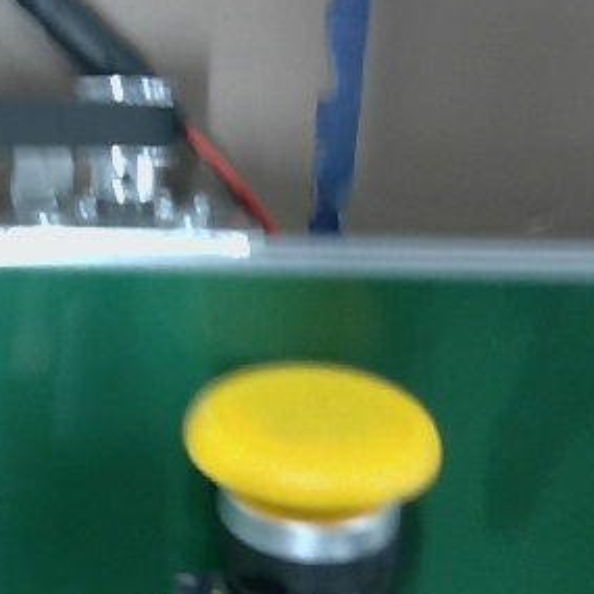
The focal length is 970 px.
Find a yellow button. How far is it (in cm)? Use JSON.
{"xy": [313, 440], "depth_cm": 15.6}
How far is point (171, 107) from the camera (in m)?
0.19
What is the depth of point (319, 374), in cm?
16.7
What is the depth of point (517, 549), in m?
0.18
